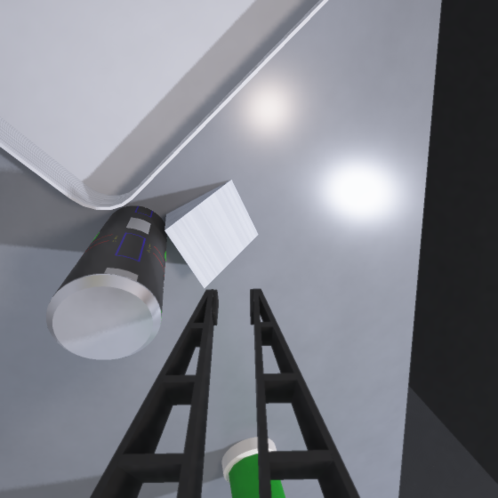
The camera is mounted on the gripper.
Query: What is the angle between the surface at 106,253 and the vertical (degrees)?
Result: 0°
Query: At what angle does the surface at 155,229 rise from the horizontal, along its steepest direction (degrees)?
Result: 90°
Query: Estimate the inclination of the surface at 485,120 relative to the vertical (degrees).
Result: 0°
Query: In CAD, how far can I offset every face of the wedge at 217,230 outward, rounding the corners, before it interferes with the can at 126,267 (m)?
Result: 0.005m
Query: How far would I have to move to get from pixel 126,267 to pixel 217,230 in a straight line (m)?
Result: 0.116m
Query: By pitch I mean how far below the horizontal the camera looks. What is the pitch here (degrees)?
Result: 62°
